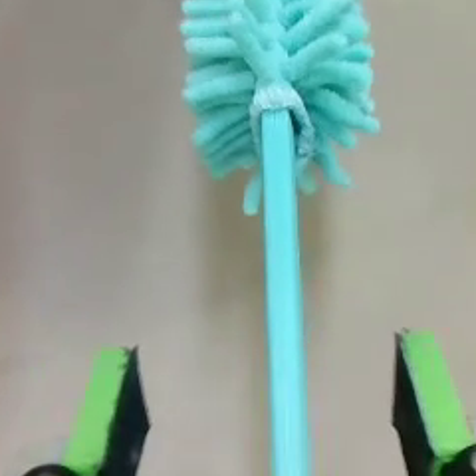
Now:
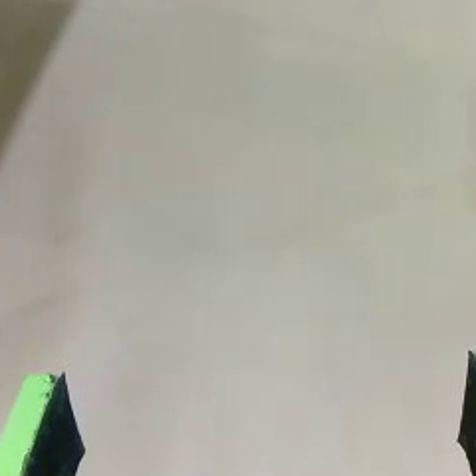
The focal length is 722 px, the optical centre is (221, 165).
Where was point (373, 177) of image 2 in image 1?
[372, 194]
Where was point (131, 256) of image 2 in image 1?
[84, 307]
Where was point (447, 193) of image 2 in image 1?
[458, 214]
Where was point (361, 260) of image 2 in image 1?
[358, 307]
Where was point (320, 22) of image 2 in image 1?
out of view
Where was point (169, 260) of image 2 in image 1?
[129, 312]
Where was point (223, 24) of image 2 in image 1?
out of view
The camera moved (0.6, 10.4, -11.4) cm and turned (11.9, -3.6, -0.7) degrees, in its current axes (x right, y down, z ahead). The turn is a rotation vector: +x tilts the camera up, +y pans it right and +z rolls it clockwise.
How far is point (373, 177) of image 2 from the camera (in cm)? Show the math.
Same point in image 1: (372, 194)
Lens distortion: small
With the camera's turn undone = (372, 194) rotated by (-11.9, 3.6, 0.7) degrees = (424, 352)
Shift in y = 352 - 177 = 175 px
Pixels from centre = 352 - 165 = 187 px
Depth = (focal length * move down - pixels from centre * move ahead) / shift = (722 * 10.4 - 187 * (-11.4)) / 175 = (7508.8 - (-2131.8)) / 175 = 9640.6 / 175 = 55.1 cm
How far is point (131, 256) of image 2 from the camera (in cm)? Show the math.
Same point in image 1: (84, 307)
Lens distortion: small
With the camera's turn undone = (84, 307) rotated by (-11.9, 3.6, 0.7) degrees = (121, 468)
Shift in y = 468 - 256 = 212 px
Pixels from centre = 468 - 165 = 303 px
Depth = (focal length * move down - pixels from centre * move ahead) / shift = (722 * 10.4 - 303 * (-11.4)) / 212 = (7508.8 - (-3454.2)) / 212 = 10963 / 212 = 51.7 cm
